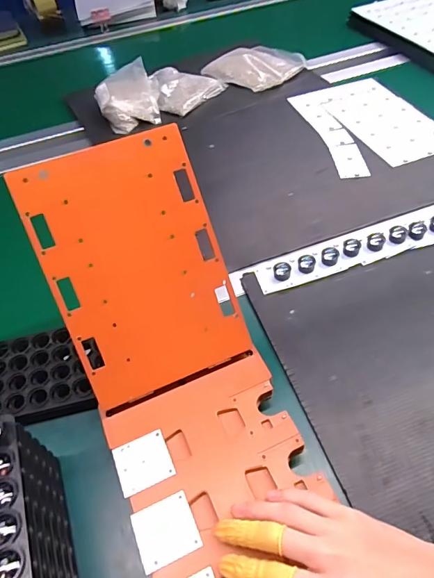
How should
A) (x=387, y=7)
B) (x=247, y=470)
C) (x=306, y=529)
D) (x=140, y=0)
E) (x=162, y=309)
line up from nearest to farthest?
(x=306, y=529), (x=247, y=470), (x=162, y=309), (x=387, y=7), (x=140, y=0)

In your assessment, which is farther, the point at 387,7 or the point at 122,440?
the point at 387,7

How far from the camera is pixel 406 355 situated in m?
0.441

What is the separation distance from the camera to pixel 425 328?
0.458 meters

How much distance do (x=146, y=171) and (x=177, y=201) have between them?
1.53 inches

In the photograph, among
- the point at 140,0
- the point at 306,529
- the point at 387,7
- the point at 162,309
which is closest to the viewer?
the point at 306,529

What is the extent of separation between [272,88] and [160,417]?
2.284 feet

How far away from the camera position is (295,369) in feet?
1.482

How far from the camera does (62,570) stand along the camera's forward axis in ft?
1.074

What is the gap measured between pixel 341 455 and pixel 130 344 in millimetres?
226

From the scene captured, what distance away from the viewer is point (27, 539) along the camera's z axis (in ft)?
0.933

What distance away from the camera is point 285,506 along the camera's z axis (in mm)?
324

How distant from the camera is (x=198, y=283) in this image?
16.18 inches

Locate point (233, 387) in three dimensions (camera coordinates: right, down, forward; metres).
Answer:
(0.016, 0.098, 0.416)

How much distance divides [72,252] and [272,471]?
26.4 cm

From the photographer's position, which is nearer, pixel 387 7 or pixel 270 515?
pixel 270 515

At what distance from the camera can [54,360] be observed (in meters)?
0.463

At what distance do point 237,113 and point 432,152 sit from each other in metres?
0.345

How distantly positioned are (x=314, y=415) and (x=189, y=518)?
155mm

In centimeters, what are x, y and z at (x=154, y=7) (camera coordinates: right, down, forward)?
(-17.6, -79.5, 118.1)

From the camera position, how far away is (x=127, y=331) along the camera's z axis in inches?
15.67

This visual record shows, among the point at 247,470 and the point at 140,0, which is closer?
the point at 247,470

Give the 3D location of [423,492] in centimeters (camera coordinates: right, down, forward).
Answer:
(18.1, 18.0, 36.8)
